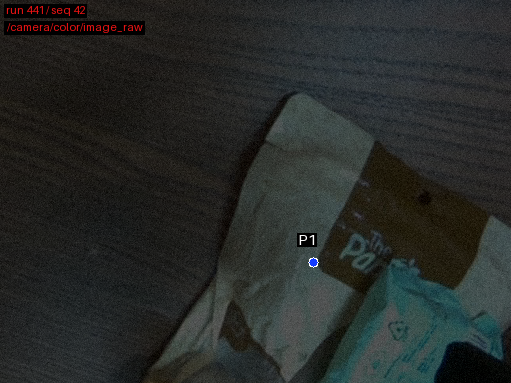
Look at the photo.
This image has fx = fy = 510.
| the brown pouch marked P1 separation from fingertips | 5.3 inches. |
